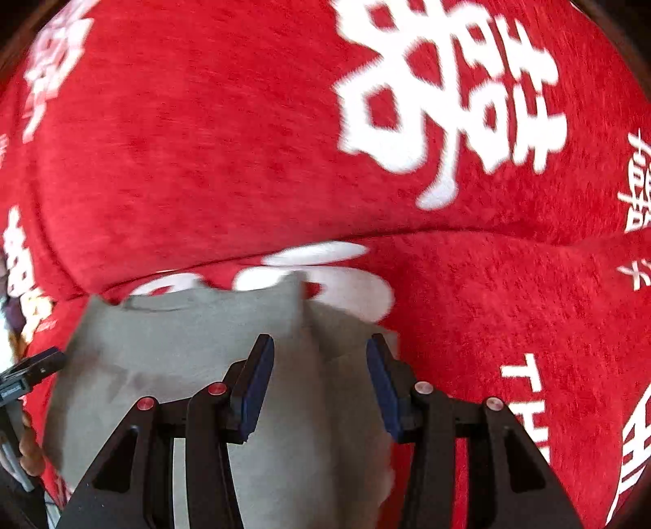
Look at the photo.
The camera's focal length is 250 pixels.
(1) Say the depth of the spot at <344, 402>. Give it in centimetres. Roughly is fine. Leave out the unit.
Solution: 13
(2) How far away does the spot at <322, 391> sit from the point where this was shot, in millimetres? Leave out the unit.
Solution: 137
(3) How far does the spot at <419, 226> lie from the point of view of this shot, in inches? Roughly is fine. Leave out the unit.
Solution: 8
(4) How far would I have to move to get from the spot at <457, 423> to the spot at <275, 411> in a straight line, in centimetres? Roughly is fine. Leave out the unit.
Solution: 10
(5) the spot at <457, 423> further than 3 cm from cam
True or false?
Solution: true
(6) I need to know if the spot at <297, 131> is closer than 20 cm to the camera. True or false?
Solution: true
